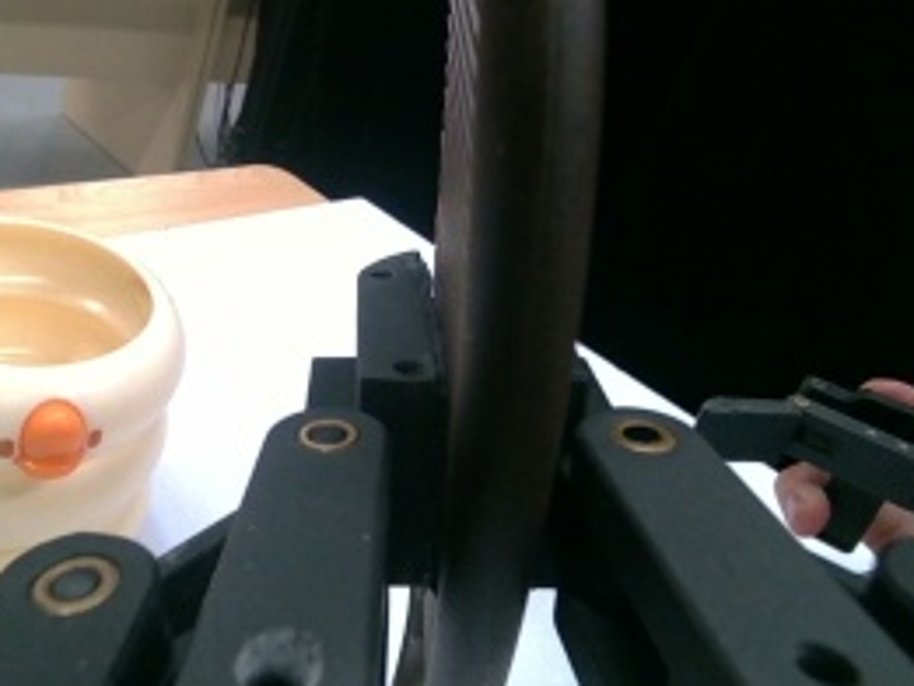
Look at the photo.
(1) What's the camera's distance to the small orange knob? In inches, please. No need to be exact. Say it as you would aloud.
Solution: Eight inches.
